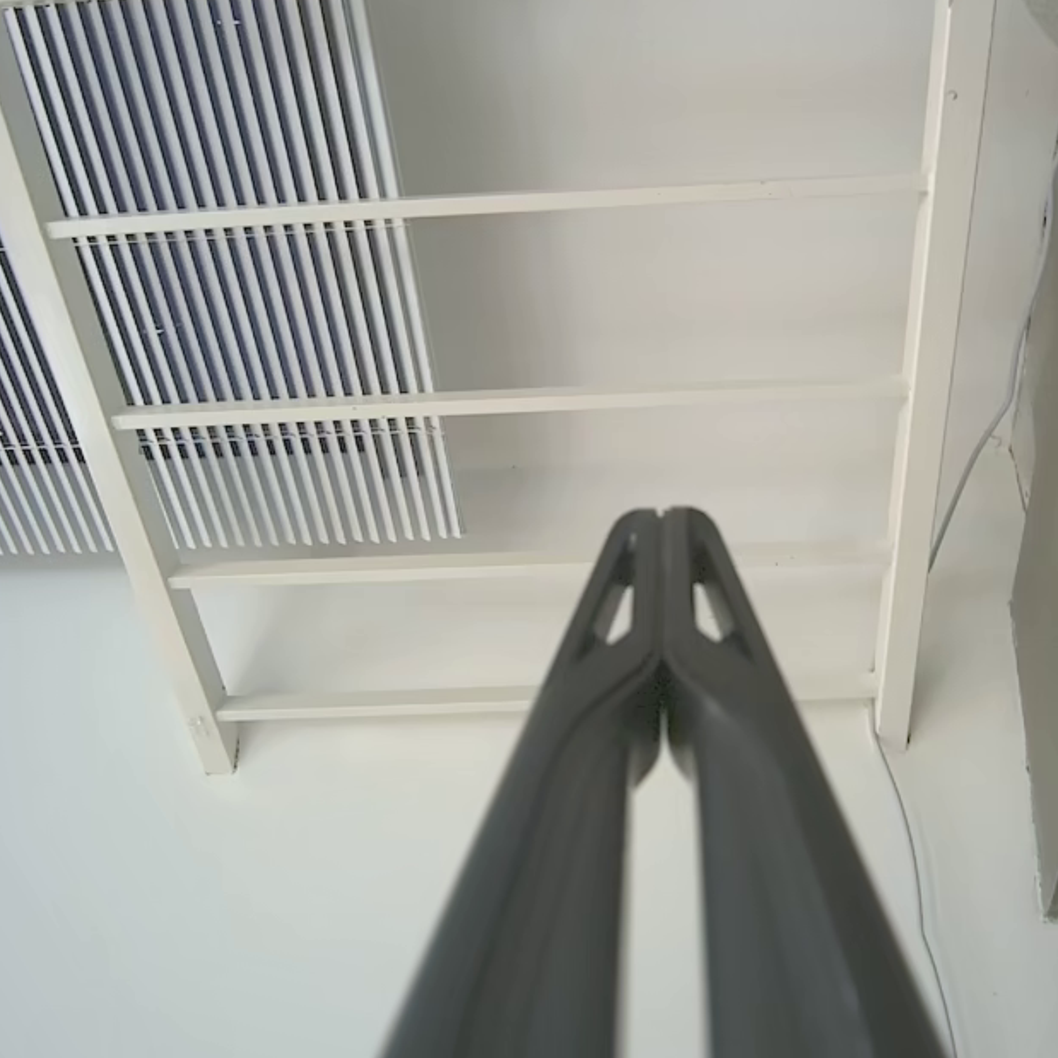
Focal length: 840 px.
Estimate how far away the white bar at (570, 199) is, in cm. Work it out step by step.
True span ≈ 80.9 cm
Opposite edges: (46, 228), (922, 181)
Apparent span = √((922 − 46)² + (228 − 181)²) = 877 px
Depth = focal length × true span ÷ apparent span = 840 × 80.9 ÷ 877 = 77.5 cm
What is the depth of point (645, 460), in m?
1.108
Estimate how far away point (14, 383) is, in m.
1.007
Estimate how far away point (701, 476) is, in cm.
111.5
